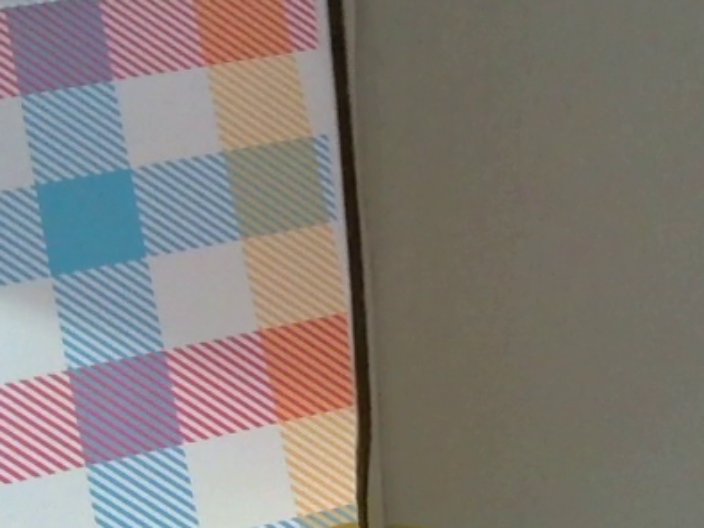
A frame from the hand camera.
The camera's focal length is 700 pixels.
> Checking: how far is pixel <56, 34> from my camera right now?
681 mm.
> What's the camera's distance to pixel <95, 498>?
I'd estimate 617 mm.
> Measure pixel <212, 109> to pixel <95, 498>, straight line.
I'd say 375 mm.
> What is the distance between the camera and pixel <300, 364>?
Depth: 652 mm.
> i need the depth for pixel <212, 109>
It's roughly 685 mm from the lens.
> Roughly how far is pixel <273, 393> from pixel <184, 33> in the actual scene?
It's about 358 mm.
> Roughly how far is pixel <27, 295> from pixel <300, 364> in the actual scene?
It's about 256 mm.
